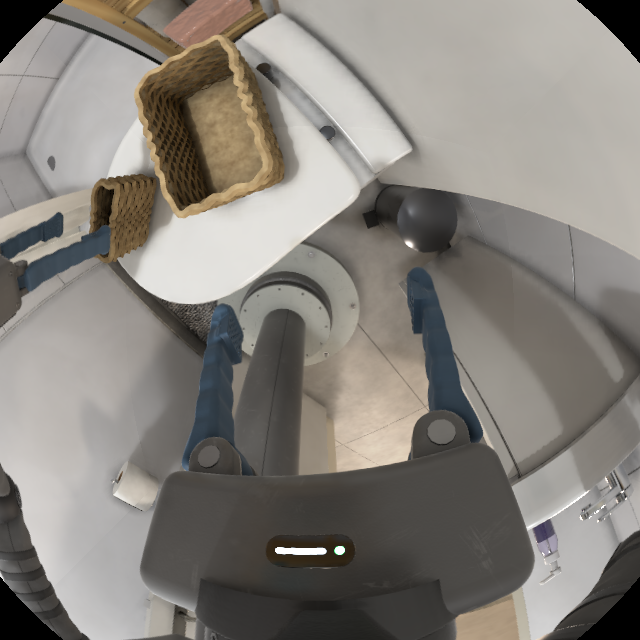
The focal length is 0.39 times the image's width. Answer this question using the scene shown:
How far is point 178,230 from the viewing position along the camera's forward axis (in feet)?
1.101

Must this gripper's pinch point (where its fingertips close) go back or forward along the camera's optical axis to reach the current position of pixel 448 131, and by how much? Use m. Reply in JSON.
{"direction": "forward", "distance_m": 0.022}

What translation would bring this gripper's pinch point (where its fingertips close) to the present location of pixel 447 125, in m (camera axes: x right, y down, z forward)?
(0.143, -0.206, 0.014)

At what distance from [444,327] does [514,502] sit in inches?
3.43

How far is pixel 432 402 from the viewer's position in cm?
8.4

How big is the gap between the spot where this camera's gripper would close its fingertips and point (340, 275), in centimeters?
67.5

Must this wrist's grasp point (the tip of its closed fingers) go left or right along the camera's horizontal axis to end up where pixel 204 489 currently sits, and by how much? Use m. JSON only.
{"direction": "left", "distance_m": 0.031}

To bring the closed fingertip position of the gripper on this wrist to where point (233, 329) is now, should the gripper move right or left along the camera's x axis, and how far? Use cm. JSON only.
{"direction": "left", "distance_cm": 5.9}

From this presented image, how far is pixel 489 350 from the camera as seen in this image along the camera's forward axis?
344 millimetres

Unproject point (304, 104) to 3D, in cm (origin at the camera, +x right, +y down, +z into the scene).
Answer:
(-2.4, -32.8, 27.5)

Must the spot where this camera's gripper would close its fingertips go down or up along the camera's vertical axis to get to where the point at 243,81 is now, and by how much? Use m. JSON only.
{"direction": "up", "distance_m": 0.221}

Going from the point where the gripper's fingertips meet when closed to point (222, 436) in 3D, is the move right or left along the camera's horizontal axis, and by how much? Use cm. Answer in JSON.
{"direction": "left", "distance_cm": 4.0}

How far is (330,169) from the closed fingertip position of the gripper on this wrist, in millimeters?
232

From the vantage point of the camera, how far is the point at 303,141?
0.277m

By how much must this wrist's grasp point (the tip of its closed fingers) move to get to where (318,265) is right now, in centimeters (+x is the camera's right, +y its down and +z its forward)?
(-0.5, -17.0, 63.7)

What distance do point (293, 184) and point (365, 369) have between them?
956mm

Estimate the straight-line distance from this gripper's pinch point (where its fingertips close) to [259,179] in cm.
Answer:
14.2

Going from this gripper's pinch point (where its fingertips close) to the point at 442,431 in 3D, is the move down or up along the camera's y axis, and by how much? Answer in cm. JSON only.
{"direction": "down", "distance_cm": 4.6}

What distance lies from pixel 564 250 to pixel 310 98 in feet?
1.471

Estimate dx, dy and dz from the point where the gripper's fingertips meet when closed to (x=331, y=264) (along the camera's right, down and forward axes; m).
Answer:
(0.038, -0.173, 0.635)
